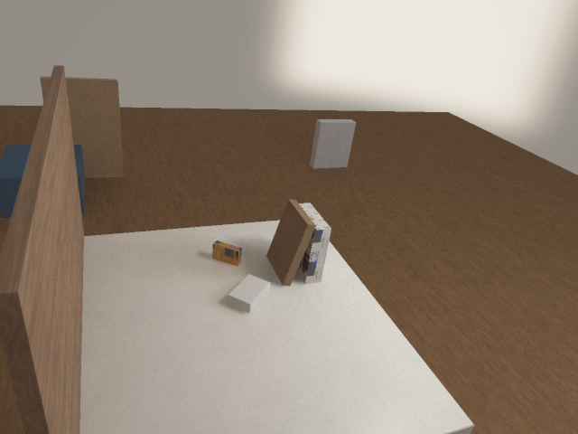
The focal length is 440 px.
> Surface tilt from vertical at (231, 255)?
1 deg.
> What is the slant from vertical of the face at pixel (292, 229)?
14 deg.
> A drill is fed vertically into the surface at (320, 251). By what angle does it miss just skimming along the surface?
0 deg.
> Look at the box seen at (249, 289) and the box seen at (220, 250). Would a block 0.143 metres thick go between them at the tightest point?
No.
